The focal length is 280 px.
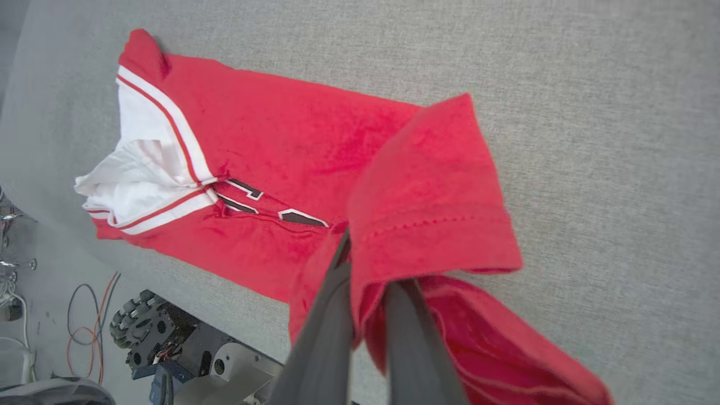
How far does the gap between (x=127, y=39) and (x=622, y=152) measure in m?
0.429

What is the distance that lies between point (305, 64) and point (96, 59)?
0.286 metres

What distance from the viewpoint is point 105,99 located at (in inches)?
11.43

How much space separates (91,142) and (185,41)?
17.5 centimetres

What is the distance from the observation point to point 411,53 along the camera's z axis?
0.570 ft

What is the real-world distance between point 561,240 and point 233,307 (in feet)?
0.792

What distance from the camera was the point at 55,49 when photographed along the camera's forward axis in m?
0.346

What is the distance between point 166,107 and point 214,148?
0.065 meters

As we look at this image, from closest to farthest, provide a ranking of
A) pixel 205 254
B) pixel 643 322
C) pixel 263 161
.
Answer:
pixel 643 322
pixel 263 161
pixel 205 254

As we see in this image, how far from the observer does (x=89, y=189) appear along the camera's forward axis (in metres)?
0.248

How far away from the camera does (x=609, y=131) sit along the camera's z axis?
13.8cm

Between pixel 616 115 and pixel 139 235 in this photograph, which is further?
pixel 139 235

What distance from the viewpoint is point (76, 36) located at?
323mm

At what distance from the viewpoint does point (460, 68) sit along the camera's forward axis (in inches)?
6.44

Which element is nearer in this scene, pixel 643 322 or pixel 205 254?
pixel 643 322

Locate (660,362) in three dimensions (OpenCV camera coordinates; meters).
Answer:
(0.154, 0.083, 0.130)

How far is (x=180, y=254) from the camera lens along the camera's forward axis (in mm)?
239

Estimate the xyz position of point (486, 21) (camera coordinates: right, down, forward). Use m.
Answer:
(0.076, -0.106, 0.160)

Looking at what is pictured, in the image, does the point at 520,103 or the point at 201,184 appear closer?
the point at 520,103

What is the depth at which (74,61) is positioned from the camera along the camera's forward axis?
0.321 metres

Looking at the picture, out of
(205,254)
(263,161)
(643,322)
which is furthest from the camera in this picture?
(205,254)

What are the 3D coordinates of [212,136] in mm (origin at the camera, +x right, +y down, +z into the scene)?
(-112, -49, 212)

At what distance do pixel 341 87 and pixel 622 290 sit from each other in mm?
199
